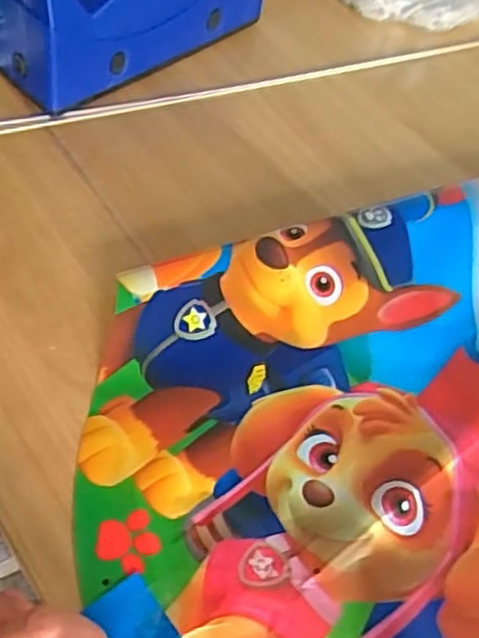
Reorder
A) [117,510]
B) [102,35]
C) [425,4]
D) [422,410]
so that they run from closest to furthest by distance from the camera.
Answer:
[117,510] < [422,410] < [102,35] < [425,4]

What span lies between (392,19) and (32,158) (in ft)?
1.057

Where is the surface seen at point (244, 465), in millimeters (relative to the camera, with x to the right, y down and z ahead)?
(1, 71, 340)

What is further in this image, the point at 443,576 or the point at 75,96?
the point at 75,96

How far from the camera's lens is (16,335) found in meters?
0.358

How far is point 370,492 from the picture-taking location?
1.118ft

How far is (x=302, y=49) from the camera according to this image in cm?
56.7

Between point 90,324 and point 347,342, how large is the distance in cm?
14.1

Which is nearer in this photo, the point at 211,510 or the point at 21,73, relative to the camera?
the point at 211,510

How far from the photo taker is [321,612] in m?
0.304

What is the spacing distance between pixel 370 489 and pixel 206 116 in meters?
0.280

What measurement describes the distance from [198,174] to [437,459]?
224 mm

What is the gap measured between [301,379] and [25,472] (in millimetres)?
152

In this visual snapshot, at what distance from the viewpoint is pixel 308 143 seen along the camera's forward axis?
489 mm

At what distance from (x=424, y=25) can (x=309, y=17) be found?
0.092m

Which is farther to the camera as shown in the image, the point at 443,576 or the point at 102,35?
the point at 102,35

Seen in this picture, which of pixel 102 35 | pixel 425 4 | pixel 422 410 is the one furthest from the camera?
pixel 425 4

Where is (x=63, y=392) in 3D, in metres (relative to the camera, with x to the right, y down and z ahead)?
(-0.090, 0.038, 0.345)

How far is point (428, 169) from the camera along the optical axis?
492 mm

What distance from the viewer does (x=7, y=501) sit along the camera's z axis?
0.310m

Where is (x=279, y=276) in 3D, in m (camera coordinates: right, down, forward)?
(0.020, -0.024, 0.396)

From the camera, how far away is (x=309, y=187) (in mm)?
465

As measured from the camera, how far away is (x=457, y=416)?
376 millimetres
